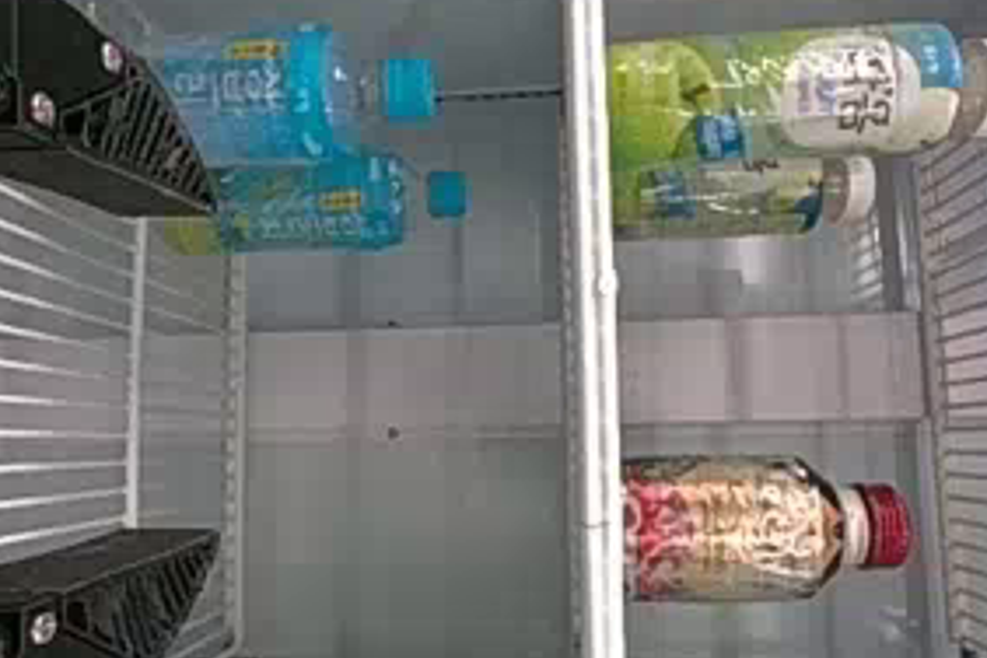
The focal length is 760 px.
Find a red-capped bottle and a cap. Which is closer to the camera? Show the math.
Red-capped bottle: at (743, 533), depth ≈ 31.9 cm
Cap: at (411, 85), depth ≈ 36.0 cm
Depths: 31.9 < 36.0
Closer: red-capped bottle
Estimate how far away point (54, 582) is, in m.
0.127
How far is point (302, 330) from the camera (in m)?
0.658
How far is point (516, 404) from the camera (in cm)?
62.7
